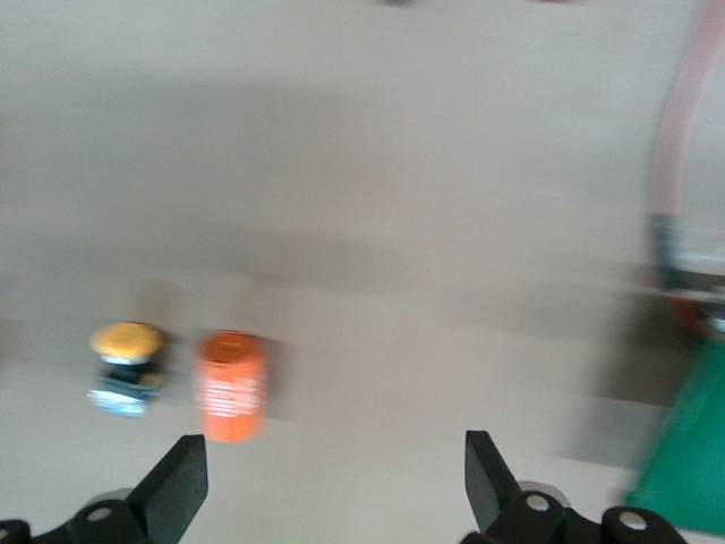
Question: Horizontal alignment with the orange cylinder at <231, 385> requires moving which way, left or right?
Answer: left

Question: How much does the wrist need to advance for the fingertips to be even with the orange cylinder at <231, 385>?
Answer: 6.5 in

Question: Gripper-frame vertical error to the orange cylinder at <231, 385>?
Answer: down: 1.4 in

